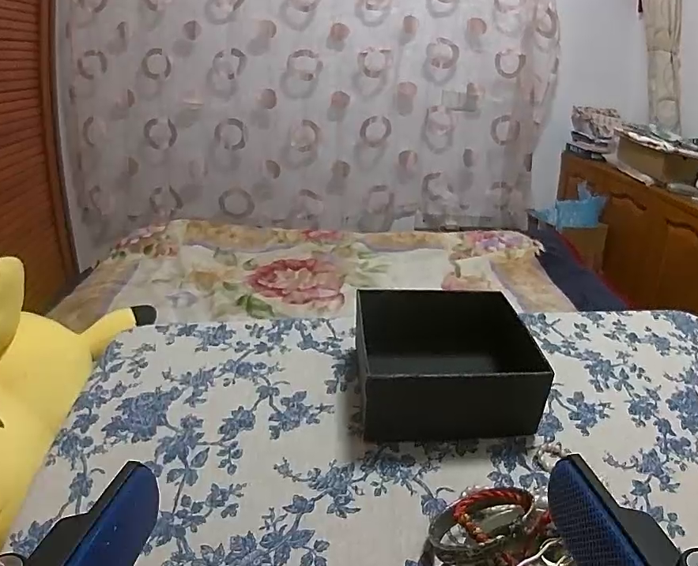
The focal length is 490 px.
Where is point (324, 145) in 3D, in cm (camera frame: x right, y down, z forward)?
(-11.1, -62.6, 215.0)

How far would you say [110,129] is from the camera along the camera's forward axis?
6.479 feet

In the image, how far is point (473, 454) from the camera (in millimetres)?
309

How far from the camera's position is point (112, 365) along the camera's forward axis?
396 millimetres

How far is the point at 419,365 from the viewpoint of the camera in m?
0.407

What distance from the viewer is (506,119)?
214.6cm

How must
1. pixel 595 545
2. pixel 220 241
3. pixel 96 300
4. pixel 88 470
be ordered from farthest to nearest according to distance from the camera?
pixel 220 241, pixel 96 300, pixel 88 470, pixel 595 545

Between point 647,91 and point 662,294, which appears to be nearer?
point 662,294

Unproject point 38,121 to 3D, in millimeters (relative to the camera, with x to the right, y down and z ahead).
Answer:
(-800, -437, 1027)

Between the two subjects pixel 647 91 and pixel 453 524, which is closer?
pixel 453 524

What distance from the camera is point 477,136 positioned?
7.146 ft

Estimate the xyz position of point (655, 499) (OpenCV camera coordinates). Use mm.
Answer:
(208, 142, 257)

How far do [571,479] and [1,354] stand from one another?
0.654 metres

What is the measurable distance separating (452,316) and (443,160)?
6.368 ft

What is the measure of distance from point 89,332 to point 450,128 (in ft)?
6.262

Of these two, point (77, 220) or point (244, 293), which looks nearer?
point (244, 293)

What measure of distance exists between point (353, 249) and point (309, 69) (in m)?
1.027

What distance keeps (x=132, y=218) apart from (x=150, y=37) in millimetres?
860

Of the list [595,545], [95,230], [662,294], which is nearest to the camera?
[595,545]

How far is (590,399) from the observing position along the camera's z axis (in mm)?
362

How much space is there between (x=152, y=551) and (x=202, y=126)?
207.7 centimetres

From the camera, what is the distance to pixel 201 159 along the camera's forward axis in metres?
2.094

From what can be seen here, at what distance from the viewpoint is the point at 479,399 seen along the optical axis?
1.001 ft
